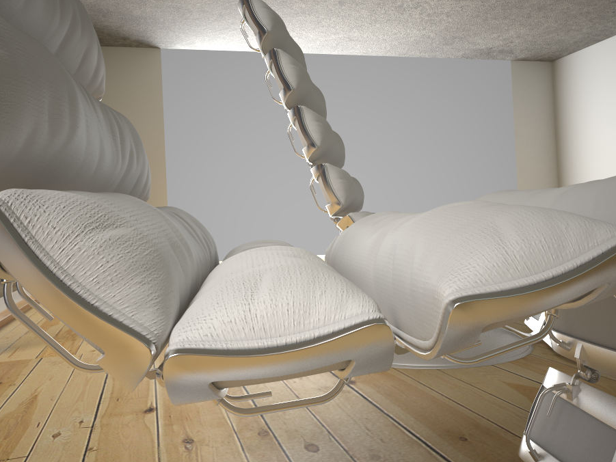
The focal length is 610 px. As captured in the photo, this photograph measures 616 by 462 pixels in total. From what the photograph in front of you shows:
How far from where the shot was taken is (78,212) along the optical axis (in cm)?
33

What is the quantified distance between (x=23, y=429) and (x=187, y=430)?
329mm

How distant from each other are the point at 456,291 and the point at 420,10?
20.1 ft

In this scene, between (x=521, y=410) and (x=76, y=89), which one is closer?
(x=76, y=89)

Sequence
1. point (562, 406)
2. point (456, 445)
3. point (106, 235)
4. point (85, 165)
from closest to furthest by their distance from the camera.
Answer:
point (106, 235) → point (85, 165) → point (562, 406) → point (456, 445)

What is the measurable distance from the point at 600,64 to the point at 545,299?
8.10 meters

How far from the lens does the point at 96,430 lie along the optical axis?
115 centimetres

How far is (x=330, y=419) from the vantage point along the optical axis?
3.74 ft

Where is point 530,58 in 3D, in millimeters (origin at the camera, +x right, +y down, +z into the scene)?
(2961, -2299, 7975)

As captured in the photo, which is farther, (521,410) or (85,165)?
(521,410)

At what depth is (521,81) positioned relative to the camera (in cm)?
808

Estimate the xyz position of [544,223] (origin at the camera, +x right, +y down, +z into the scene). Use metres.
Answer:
(0.14, 0.00, 0.36)

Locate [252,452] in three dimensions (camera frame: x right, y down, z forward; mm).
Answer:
(-90, 359, 995)

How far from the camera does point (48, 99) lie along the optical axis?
1.30ft

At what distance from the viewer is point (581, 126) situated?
7.74m

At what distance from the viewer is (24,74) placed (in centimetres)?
37

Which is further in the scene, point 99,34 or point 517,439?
point 99,34

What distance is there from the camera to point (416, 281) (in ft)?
1.29

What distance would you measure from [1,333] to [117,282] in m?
2.36

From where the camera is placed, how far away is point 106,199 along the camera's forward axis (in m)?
0.39

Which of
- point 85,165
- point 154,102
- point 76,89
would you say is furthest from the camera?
point 154,102

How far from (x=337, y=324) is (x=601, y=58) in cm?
816

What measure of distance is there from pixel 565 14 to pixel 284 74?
5.81m
